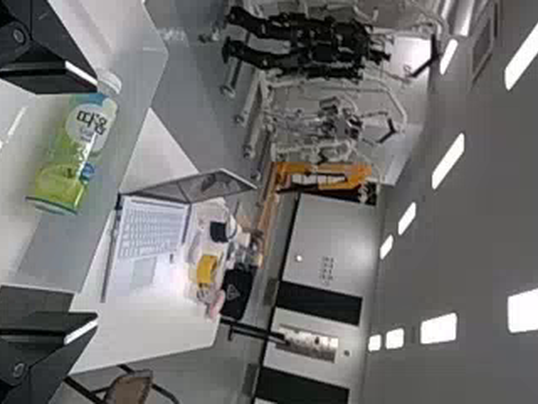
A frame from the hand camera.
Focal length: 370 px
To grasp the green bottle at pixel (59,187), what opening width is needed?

5.2 cm

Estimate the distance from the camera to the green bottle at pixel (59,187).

40.3 cm

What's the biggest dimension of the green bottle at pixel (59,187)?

19.0 cm

